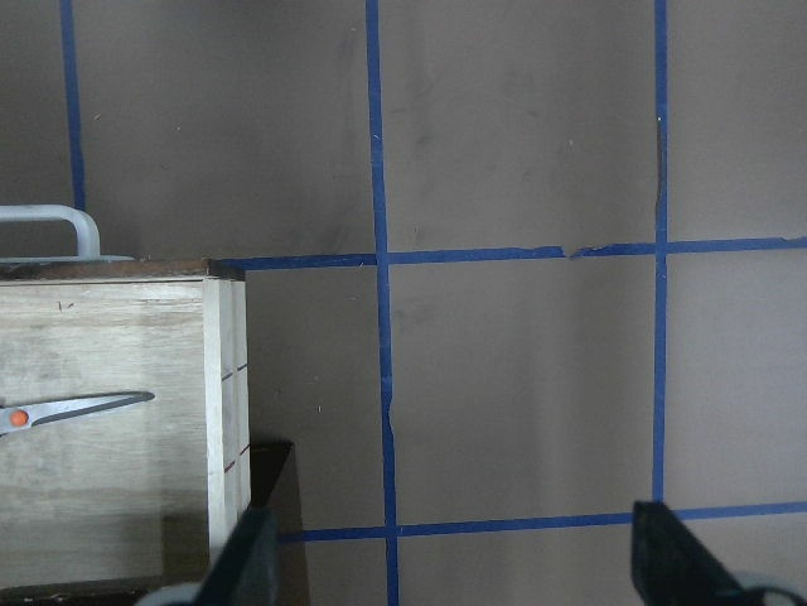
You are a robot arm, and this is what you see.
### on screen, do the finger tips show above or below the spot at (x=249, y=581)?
The finger tips appear above the spot at (x=249, y=581) in the frame.

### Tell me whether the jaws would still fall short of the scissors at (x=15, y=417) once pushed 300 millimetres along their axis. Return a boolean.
False

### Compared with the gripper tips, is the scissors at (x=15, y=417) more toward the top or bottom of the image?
The scissors at (x=15, y=417) is nearer the top of the image than the gripper tips.

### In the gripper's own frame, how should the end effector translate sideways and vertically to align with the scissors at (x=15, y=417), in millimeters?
Move the gripper 257 millimetres left and 33 millimetres down.

